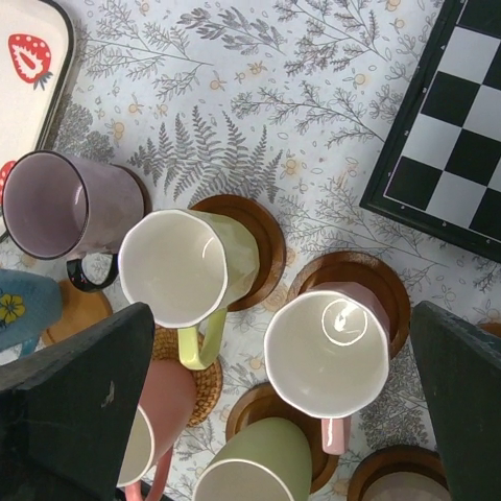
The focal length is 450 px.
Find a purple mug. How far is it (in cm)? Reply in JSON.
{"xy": [69, 190], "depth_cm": 44.1}
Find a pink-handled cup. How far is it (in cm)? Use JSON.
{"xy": [327, 357], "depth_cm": 34.7}
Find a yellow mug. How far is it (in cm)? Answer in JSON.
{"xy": [189, 251], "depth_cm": 37.8}
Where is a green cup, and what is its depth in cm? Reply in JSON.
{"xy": [256, 453], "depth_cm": 33.2}
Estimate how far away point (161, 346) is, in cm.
43.4
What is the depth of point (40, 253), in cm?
37.6
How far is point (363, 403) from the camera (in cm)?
28.7
